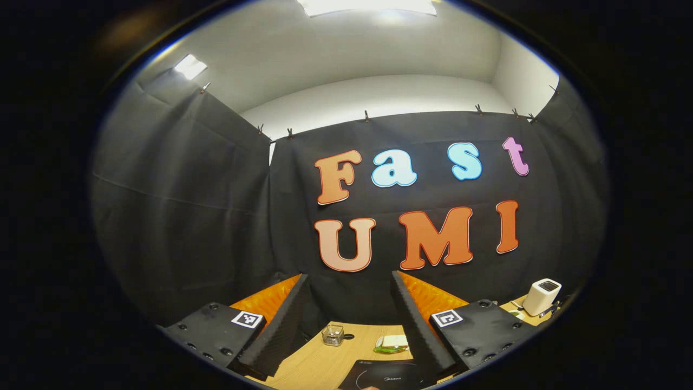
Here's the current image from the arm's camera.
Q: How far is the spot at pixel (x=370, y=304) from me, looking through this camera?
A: The spot at pixel (x=370, y=304) sits about 0.659 m away.
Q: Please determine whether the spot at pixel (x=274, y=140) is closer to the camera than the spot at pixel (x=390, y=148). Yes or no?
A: No
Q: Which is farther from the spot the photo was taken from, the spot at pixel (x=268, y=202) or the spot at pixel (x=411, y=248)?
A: The spot at pixel (x=268, y=202) is farther.
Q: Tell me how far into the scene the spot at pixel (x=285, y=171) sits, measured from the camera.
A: Approximately 0.889 m.
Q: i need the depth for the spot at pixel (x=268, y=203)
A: Maybe 0.877 m.
